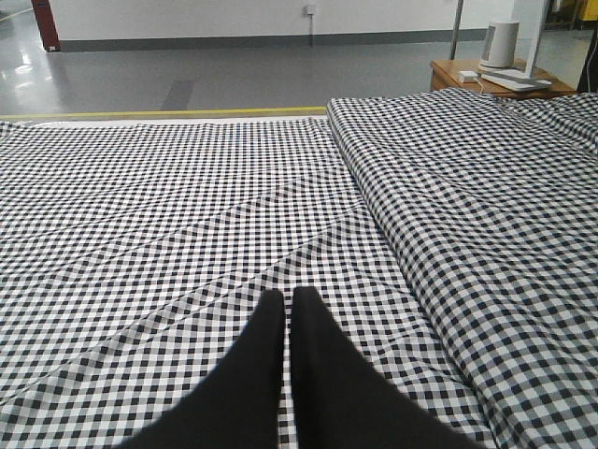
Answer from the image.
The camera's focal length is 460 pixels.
checking depth order, pixel x=391, y=285 or pixel x=538, y=420 nearer the camera?
Answer: Pixel x=538, y=420
Answer this for the image: pixel x=289, y=130 closer to the camera than the smooth white cylindrical gadget? Return a boolean.
Answer: True
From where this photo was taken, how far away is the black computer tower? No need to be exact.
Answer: There isn't a black computer tower in this view.
